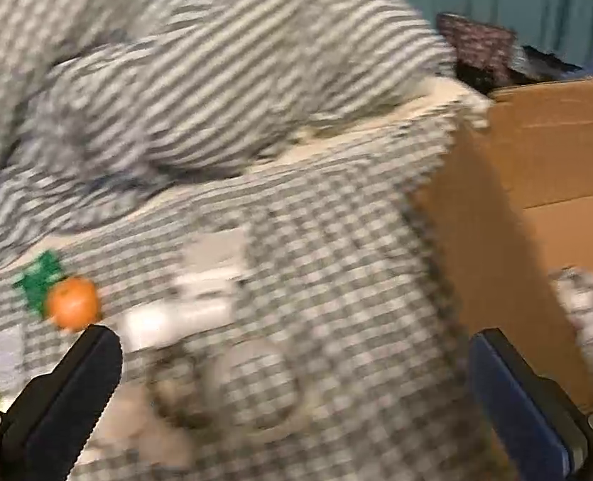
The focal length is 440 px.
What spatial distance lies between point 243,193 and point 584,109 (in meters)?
0.373

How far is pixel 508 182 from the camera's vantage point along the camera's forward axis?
40.1cm

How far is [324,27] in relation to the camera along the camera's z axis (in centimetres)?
48.9

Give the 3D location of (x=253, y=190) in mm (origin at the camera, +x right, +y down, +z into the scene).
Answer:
(-49, -56, 491)

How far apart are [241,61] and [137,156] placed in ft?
0.492

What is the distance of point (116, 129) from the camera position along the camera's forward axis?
42.3 cm

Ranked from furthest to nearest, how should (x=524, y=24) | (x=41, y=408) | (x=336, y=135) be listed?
(x=524, y=24) > (x=336, y=135) > (x=41, y=408)

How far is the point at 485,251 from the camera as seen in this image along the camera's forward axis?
28.9 centimetres

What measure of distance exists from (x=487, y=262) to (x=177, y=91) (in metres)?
0.329

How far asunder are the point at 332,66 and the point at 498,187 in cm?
31.0

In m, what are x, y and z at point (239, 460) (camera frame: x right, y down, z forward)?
(-0.043, 0.171, 0.308)

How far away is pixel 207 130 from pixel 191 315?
193 millimetres

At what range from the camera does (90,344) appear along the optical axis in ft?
0.324

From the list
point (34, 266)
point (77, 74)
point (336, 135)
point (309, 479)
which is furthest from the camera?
point (336, 135)

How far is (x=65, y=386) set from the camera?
84 millimetres

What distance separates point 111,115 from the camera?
412 mm

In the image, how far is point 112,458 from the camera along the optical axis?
12.26 inches

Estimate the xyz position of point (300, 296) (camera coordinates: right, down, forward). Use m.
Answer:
(0.003, 0.050, 0.395)

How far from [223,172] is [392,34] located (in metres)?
0.281

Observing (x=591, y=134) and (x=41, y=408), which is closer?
(x=41, y=408)

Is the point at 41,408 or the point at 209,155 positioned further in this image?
the point at 209,155

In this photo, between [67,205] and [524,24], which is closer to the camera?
[67,205]

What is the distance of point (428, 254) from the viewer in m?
0.416
